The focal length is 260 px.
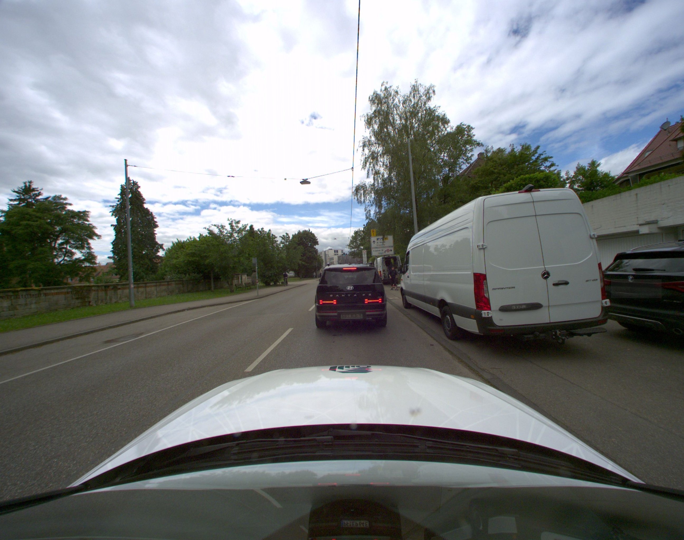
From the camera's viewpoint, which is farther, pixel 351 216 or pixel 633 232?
pixel 351 216

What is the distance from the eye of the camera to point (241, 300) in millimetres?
16925

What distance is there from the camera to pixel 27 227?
32426 millimetres

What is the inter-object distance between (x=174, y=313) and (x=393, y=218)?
629 inches

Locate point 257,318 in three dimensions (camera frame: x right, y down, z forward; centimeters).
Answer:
(-314, 172, 901)

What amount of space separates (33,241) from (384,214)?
168 ft

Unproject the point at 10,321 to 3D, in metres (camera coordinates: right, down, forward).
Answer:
(-13.90, 2.18, 10.59)

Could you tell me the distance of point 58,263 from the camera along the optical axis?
38985 mm

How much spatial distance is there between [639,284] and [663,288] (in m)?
0.26

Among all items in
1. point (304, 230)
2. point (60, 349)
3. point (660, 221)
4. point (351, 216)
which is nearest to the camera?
point (60, 349)

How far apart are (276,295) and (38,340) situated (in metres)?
13.0

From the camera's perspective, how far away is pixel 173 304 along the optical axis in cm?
1525

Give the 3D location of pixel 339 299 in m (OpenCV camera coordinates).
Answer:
(-0.18, 0.74, 6.12)

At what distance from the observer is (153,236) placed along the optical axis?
1870 inches

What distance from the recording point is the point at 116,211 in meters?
43.7

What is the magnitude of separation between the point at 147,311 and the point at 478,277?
49.1 feet

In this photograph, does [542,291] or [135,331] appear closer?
[542,291]

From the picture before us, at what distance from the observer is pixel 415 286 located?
767 centimetres

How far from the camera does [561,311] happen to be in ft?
12.8

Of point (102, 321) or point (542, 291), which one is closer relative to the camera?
point (542, 291)

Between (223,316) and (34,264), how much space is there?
41215 mm

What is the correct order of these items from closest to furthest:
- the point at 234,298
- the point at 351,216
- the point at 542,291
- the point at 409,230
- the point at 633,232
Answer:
the point at 542,291 < the point at 633,232 < the point at 234,298 < the point at 409,230 < the point at 351,216

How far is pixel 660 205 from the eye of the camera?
24.7 ft
